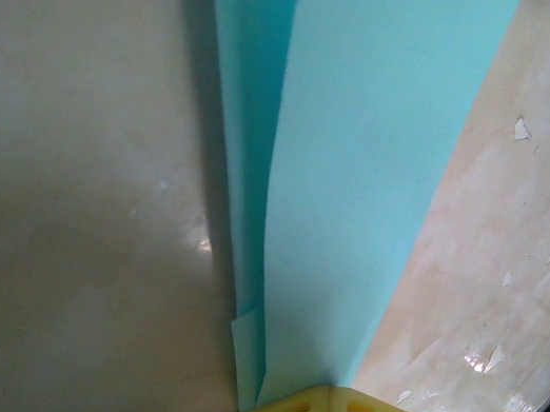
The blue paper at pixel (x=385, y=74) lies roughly 70 mm from the fingertips.
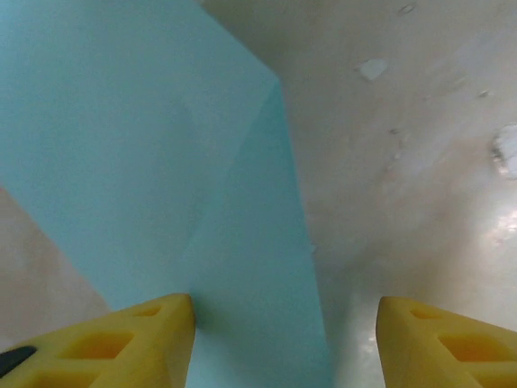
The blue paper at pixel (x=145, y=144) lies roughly 69 mm from the fingertips.
